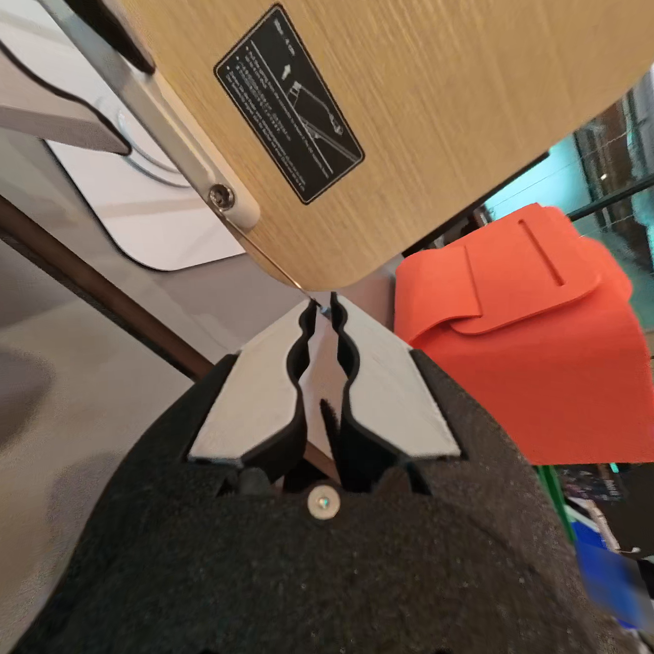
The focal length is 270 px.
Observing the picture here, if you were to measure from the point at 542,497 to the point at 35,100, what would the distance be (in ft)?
0.535

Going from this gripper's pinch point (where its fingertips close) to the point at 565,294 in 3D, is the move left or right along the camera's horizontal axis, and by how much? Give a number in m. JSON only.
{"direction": "right", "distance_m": 0.260}

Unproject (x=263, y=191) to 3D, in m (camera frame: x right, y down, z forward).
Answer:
(-0.035, -0.075, 0.152)

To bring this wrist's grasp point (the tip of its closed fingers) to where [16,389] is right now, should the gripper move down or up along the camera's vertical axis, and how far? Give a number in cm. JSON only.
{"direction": "down", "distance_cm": 4.6}

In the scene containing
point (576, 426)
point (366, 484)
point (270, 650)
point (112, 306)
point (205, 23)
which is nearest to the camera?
point (270, 650)

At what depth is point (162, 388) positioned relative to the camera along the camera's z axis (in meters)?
0.184

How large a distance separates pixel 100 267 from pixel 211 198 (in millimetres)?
110

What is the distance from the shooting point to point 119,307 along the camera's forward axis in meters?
0.185

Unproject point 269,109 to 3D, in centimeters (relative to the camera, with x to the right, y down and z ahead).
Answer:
(-2.9, -10.8, 13.6)

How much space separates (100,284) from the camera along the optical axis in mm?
180

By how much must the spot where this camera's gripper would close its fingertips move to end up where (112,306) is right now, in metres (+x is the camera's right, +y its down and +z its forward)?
(-0.141, 0.001, 0.030)

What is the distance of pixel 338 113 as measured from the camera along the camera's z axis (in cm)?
13.9

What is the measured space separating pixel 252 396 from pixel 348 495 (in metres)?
0.038

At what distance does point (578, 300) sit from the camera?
0.975ft

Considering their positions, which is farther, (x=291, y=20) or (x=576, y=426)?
(x=576, y=426)

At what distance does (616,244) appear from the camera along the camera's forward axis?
148.20 inches

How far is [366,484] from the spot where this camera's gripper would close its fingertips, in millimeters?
202

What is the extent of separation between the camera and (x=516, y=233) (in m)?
0.421

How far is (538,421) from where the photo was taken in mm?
422

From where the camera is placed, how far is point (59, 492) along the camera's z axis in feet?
0.437

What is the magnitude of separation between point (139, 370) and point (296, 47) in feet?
0.643

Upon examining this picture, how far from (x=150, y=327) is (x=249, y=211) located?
118 mm

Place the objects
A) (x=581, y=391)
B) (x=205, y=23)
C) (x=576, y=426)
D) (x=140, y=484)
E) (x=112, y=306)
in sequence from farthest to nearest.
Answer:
1. (x=576, y=426)
2. (x=581, y=391)
3. (x=112, y=306)
4. (x=205, y=23)
5. (x=140, y=484)

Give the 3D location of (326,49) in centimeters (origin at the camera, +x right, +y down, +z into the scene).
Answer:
(0.0, -12.9, 12.7)

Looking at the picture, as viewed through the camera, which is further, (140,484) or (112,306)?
(112,306)

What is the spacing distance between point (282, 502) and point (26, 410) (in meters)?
0.162

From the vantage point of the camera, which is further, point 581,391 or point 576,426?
point 576,426
